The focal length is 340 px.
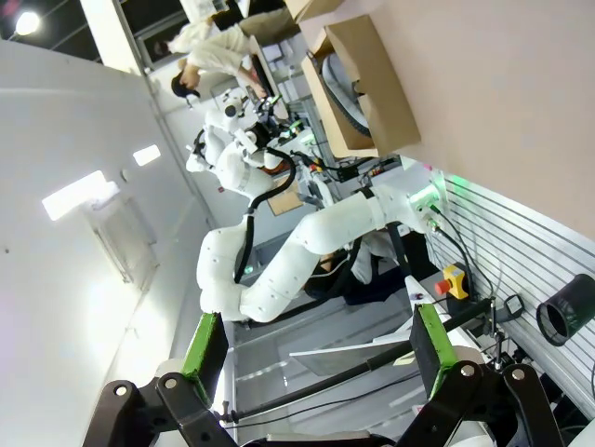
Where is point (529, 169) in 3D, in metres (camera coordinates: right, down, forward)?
(0.256, -0.068, 0.309)

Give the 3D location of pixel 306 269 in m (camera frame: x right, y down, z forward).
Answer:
(0.021, 0.101, 0.867)

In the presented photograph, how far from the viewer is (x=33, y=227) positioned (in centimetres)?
168.7

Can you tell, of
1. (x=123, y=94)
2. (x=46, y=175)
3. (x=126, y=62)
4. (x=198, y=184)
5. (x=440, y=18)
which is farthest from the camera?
(x=198, y=184)

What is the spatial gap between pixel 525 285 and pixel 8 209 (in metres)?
2.43

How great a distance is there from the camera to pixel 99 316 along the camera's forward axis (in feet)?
6.67

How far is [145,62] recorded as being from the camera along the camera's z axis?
5.25 meters

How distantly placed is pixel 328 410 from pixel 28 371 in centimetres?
253.8

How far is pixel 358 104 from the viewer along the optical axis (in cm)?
57.4

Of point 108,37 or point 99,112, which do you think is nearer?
point 99,112

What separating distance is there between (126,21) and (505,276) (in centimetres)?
674.3

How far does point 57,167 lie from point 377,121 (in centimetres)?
262.8

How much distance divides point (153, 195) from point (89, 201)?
158.3 cm

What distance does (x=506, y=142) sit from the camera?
0.33 meters

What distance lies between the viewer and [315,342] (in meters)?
3.86

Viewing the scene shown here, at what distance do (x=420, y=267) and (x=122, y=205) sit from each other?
2.76 metres

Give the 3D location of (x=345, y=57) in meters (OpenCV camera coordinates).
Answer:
(0.078, -0.286, 0.506)

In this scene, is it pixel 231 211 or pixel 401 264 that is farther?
pixel 231 211

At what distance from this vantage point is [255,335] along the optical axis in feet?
14.70

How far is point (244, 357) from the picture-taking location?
4112 mm

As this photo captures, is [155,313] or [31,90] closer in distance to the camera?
[31,90]

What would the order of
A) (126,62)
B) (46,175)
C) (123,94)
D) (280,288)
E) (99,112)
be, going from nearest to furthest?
(280,288) → (46,175) → (99,112) → (123,94) → (126,62)

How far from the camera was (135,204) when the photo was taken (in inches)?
127.49
